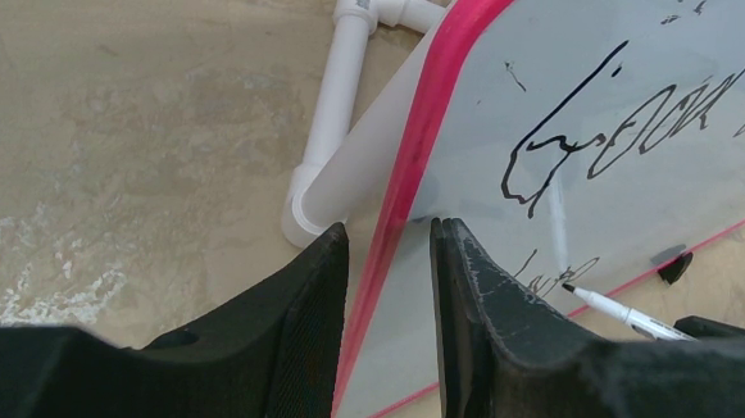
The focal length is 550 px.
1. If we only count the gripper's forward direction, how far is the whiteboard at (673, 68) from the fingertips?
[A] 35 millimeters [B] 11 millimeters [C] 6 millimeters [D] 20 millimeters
[A] 35 millimeters
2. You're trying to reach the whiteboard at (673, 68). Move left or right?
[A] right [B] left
[A] right
